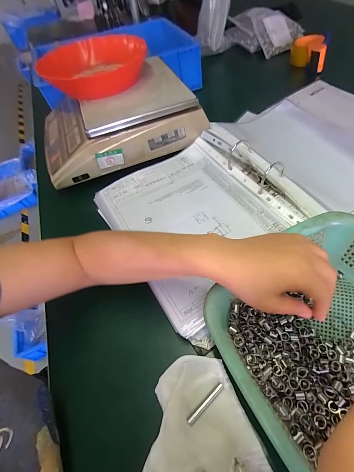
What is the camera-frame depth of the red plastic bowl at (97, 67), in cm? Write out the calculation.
Opposite edges: (36, 73), (147, 47)
Actual size parallel to the image plane: about 22.7 cm
Size in pixels = sqrt((147 - 36)^2 + (73 - 47)^2) = 114 px
Focal length: about 260 px
Distance from the camera = focal length * actual size / size in pixels = 260 * 22.7 / 114 = 51.8 cm
